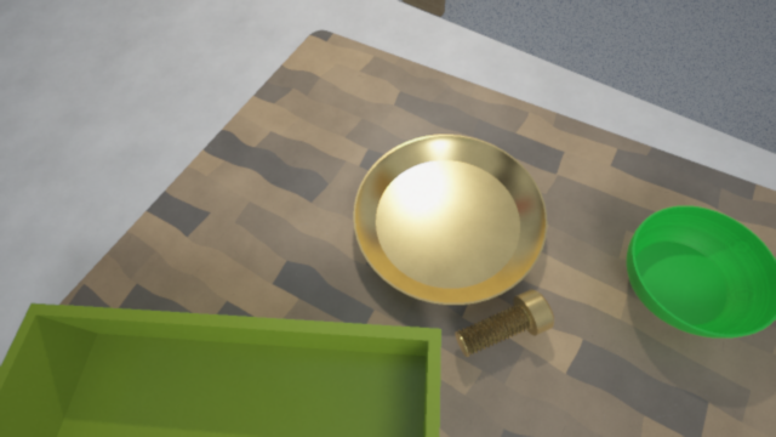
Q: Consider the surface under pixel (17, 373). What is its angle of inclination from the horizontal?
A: About 90°
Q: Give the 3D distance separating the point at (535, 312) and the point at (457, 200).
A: About 11.8 cm
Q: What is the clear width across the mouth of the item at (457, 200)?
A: About 15.7 cm
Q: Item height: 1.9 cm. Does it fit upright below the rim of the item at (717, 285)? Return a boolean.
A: True
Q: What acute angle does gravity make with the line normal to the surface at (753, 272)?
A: About 68°
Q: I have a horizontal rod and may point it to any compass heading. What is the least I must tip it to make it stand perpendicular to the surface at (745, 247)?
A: About 15°
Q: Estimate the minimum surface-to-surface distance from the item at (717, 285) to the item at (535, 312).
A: About 6.2 cm
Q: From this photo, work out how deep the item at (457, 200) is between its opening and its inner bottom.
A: About 1.6 cm
